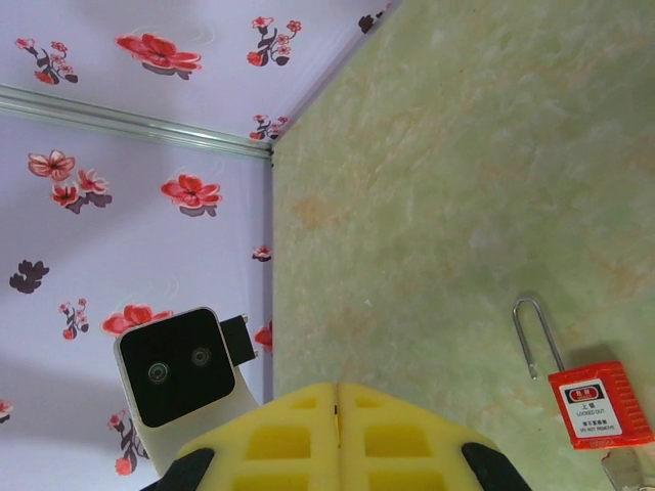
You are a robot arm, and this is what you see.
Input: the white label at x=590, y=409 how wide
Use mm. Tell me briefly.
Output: The span of the white label at x=590, y=409 from edge to edge is 25 mm.
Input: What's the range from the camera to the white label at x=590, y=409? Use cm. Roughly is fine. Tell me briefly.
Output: The white label at x=590, y=409 has a depth from the camera of 23 cm.
